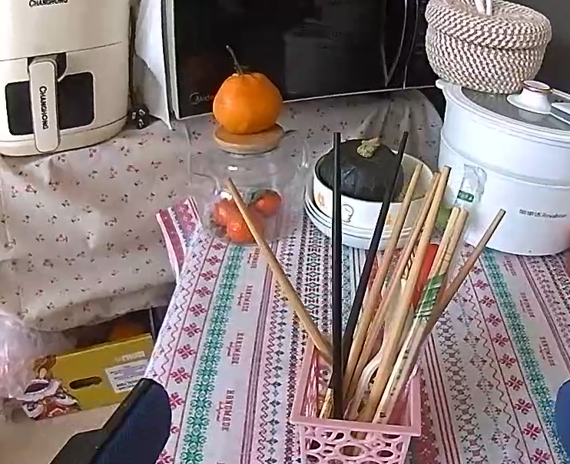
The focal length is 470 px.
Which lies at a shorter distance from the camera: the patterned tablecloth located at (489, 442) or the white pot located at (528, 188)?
the patterned tablecloth

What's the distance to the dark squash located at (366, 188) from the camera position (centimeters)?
53.3 centimeters

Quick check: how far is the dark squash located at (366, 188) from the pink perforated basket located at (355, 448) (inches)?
12.7 inches

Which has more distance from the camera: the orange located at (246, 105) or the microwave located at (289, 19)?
the microwave

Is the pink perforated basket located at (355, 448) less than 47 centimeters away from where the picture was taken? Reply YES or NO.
YES

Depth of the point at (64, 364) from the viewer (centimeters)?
66.8 centimeters

